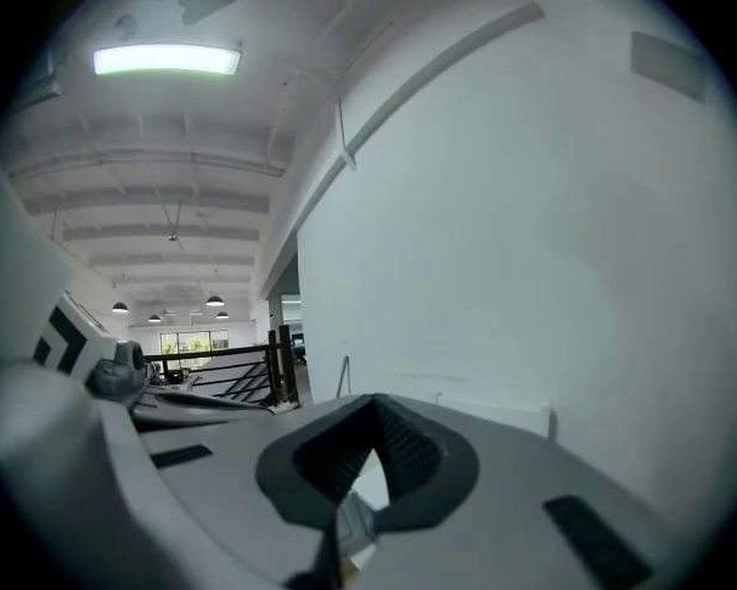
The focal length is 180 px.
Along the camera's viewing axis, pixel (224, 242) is 375.3 cm out.
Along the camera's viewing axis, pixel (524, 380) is 33.7 cm out.
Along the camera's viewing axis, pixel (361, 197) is 87.5 cm out.
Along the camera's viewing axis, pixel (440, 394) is 52.1 cm out.
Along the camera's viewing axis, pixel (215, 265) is 440.4 cm out.
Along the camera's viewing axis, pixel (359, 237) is 88.7 cm out.
